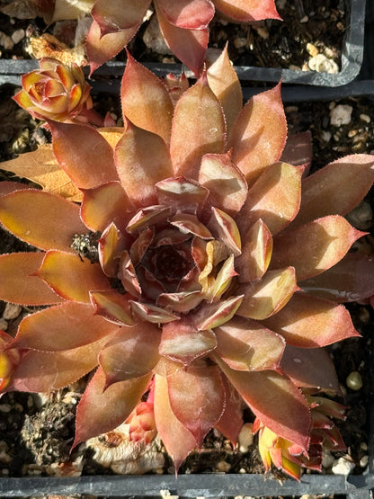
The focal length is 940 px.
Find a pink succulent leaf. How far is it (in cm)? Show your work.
Location: (197, 129)
Opposite edges: (187, 177), (205, 74)
Span in pixels = √((205 − 187)² + (177 − 74)²) = 105 px
True span ≈ 2.2 cm
Distance from the camera = focal length × true span ÷ span in pixels = 940 × 2.2 ÷ 105 = 19.7 cm
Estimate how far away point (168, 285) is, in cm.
20.6
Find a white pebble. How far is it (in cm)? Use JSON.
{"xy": [323, 65], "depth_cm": 24.1}
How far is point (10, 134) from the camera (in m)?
0.24
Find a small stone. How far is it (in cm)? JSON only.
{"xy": [245, 437], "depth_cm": 23.4}
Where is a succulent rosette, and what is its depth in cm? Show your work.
Location: (55, 92)
Opposite edges: (16, 93), (89, 93)
Span in pixels = 89 − 16 = 73 px
True span ≈ 1.7 cm
Distance from the camera = focal length × true span ÷ span in pixels = 940 × 1.7 ÷ 73 = 21.9 cm
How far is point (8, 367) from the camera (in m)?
0.20
